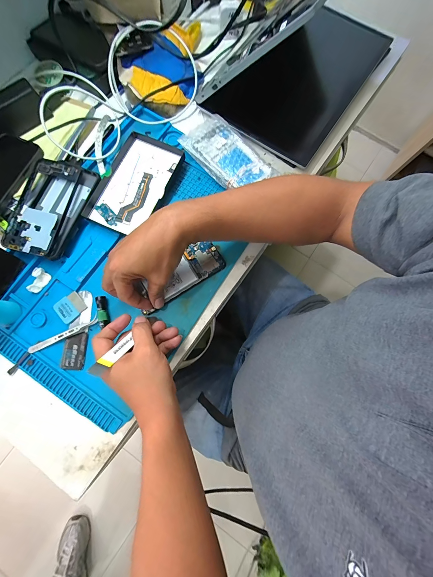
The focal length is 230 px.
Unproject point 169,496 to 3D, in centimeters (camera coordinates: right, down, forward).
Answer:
(-4.8, 21.3, 23.1)

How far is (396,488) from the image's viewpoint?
14.7 centimetres

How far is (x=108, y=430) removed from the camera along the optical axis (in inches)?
12.86

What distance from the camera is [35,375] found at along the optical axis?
340 millimetres

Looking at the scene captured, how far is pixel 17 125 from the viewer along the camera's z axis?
41.5 centimetres

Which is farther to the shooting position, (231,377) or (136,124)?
(231,377)

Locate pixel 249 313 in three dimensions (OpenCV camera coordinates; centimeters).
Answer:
(8.4, 6.7, 59.2)

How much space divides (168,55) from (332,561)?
0.725 metres

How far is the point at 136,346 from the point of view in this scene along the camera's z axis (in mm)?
280

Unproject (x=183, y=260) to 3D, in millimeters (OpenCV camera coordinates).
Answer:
(-55, -45, 374)

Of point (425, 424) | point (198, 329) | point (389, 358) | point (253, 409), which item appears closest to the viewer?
point (425, 424)

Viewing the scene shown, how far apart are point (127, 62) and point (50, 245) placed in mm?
380

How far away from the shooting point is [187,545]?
0.216 m

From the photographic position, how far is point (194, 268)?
1.215 ft

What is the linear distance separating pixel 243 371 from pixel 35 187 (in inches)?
18.74

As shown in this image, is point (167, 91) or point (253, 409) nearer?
point (253, 409)

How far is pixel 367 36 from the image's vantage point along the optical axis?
50.2cm

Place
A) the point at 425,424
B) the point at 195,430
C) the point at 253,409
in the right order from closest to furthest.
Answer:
the point at 425,424
the point at 253,409
the point at 195,430

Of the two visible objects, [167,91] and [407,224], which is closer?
[407,224]

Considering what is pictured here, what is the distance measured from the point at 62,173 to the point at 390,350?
517 mm

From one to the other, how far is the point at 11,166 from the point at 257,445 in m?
0.647

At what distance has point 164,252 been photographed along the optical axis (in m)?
0.275

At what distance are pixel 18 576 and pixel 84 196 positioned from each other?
1.533 meters
